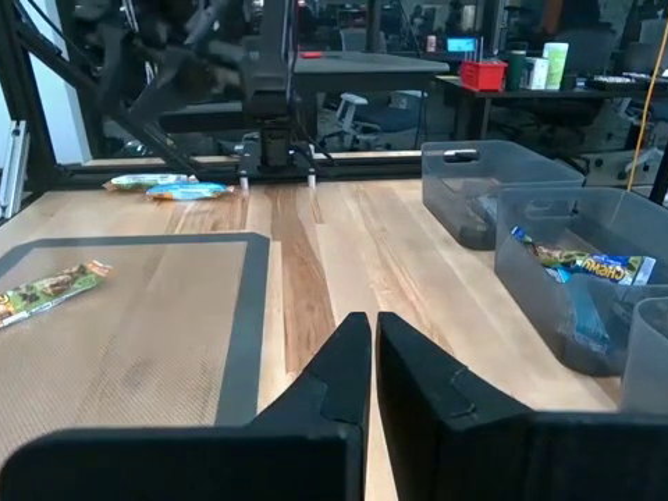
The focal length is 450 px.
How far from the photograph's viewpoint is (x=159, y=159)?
2.568ft

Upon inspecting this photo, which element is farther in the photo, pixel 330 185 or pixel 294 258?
pixel 330 185

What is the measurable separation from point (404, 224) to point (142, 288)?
1.069 ft

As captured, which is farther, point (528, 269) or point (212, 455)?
point (528, 269)

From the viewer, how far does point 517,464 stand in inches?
1.60

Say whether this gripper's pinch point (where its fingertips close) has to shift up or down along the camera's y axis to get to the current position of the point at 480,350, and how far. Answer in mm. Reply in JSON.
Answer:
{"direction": "down", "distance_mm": 60}

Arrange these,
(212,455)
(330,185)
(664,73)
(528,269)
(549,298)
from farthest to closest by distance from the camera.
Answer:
(664,73) > (330,185) > (528,269) > (549,298) > (212,455)

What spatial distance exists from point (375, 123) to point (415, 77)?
201.7cm

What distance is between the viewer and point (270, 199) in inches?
26.49

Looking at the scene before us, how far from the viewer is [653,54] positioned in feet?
8.338

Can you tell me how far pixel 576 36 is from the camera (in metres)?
2.827

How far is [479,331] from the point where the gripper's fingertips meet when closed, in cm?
30.1

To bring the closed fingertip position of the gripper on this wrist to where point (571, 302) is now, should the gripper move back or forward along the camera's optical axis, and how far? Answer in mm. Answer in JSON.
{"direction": "forward", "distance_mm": 233}

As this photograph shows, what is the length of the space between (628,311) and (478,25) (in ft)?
11.992

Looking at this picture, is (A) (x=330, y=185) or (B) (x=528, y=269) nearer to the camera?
(B) (x=528, y=269)

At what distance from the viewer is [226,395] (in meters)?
0.312

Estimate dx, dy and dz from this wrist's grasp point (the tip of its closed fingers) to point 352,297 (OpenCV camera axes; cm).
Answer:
(0.9, 2.5, 32.2)

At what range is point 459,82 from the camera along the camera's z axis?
2.503 meters

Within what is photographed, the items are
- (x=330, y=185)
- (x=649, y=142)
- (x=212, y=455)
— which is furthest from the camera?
(x=649, y=142)

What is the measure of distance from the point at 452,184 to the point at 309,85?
621mm

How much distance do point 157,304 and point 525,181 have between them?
48.1cm

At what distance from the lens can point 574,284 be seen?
0.346 m

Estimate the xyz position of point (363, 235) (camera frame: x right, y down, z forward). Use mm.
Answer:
(36, -18, 560)

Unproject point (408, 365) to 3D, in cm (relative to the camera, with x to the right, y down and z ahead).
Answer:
(1.2, 1.9, 7.5)

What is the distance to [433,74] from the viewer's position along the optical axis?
113.8 cm

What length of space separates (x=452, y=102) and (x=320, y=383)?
3.067 m

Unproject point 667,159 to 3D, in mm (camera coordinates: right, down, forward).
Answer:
(2054, -563, 2806)
